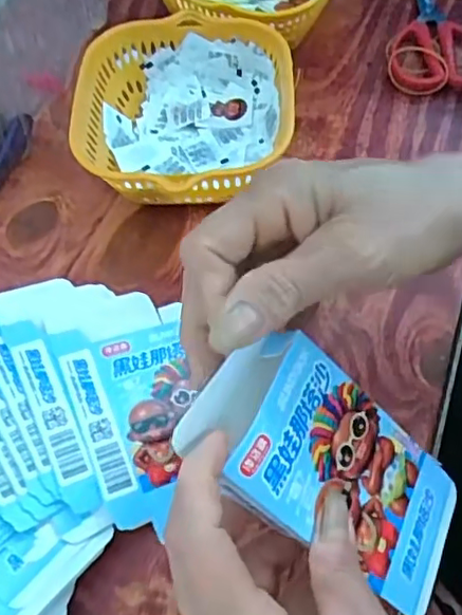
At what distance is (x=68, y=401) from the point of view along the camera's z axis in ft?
1.136

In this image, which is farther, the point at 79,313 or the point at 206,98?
the point at 206,98

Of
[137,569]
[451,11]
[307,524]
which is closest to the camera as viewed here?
[307,524]

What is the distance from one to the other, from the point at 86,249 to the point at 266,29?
0.190 m

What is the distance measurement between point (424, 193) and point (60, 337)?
224 mm

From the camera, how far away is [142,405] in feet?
1.148

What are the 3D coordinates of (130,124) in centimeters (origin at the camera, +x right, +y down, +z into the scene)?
(-7.2, -13.1, 44.8)

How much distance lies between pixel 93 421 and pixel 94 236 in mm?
138

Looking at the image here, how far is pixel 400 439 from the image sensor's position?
279 mm

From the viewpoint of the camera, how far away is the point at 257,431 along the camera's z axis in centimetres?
23.4

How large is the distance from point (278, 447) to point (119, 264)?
21.4 cm

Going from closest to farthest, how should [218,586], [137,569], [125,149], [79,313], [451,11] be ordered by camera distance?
[218,586], [137,569], [79,313], [125,149], [451,11]

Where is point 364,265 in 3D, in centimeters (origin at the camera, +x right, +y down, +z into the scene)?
(4.8, -1.5, 22.4)

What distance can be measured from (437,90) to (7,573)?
0.413 meters

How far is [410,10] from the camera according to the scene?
1.647 ft

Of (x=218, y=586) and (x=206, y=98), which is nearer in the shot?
(x=218, y=586)

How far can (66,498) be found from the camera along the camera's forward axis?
320 mm

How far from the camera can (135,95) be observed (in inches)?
17.90

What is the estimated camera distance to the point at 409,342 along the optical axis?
374mm

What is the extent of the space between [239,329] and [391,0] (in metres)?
0.414

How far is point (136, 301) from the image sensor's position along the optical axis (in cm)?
39.3

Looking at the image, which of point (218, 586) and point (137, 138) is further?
point (137, 138)

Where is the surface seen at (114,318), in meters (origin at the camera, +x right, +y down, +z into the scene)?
(-0.069, 0.006, 0.380)
